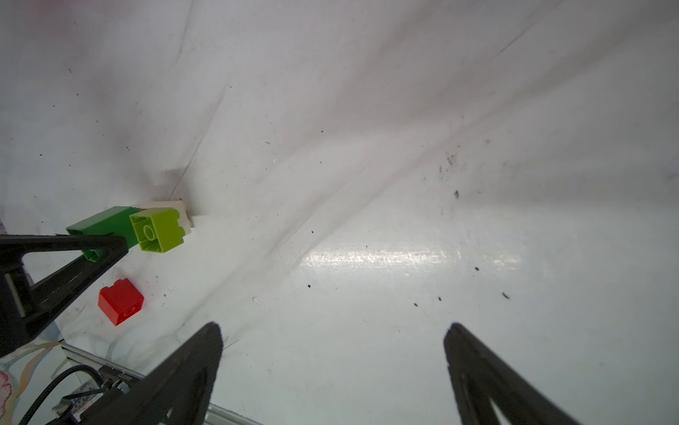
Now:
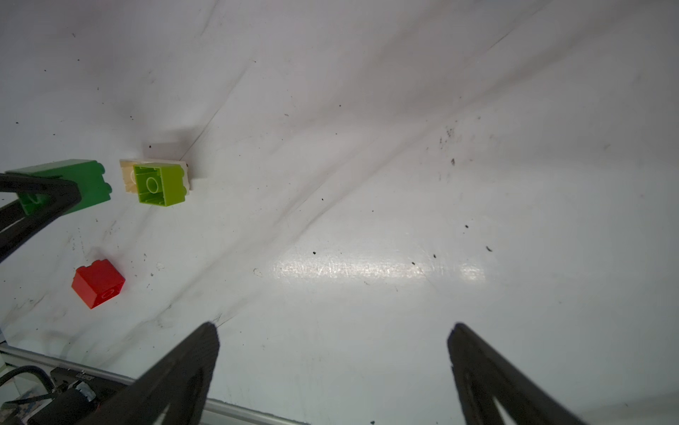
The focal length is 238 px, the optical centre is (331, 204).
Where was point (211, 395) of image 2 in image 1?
[226, 405]
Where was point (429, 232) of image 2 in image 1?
[432, 272]
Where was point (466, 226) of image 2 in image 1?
[476, 269]
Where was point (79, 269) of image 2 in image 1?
[102, 290]
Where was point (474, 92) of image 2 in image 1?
[481, 111]
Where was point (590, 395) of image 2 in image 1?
out of view
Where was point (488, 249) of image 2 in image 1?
[504, 295]
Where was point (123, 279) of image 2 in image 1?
[142, 297]
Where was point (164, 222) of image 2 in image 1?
hidden
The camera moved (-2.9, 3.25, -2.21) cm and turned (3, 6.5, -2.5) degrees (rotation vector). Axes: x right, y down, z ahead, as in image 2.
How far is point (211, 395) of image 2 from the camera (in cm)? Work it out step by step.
In image 1: (226, 405)
Lens distortion: small, but non-square pixels can throw off triangulation
Depth by eye: about 31.4 cm
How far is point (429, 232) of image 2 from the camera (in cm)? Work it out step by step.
In image 1: (432, 272)
Lens distortion: small
Corrected for the turn = (432, 272) rotated by (-3, -6.5, 2.5) degrees = (400, 286)
Disparity in y = 286 - 232 = 54 px
Pixels from centre = 286 - 204 = 82 px
Depth = (focal length * move down - pixels from centre * move ahead) / disparity = (238 * 3.25 - 82 * (-2.21)) / 54 = (773.5 - (-181.22)) / 54 = 954.72 / 54 = 17.7 cm
